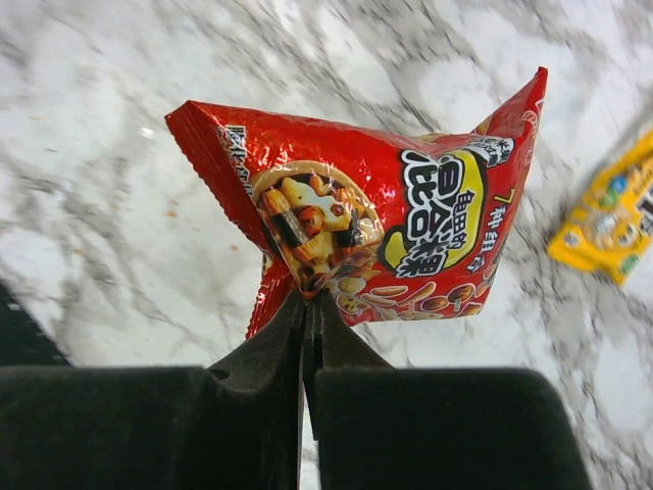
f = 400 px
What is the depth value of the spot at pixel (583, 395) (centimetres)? 29.8 centimetres
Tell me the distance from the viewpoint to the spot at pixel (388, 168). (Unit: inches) 4.5 inches
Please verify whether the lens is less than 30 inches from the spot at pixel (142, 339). Yep
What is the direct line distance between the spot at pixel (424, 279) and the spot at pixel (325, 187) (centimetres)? 5.4 centimetres
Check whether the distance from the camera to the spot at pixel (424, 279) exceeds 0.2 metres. Nope
